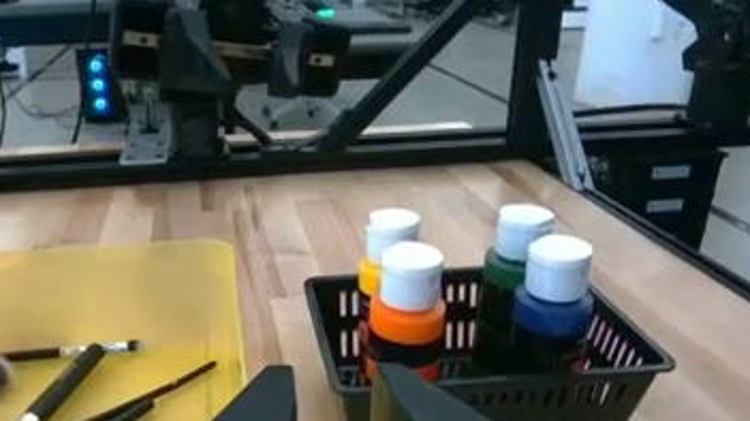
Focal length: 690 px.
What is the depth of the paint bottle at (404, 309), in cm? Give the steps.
True size ~ 3.2 cm
Edges: (373, 306), (445, 315)
Size in pixels = sqrt((445 - 373)**2 + (315 - 306)**2) = 73 px
Distance = focal length * true size / size in pixels = 690 * 3.2 / 73 = 30.2 cm
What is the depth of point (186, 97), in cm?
71.5
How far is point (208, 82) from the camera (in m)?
0.490
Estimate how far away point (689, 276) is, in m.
0.498
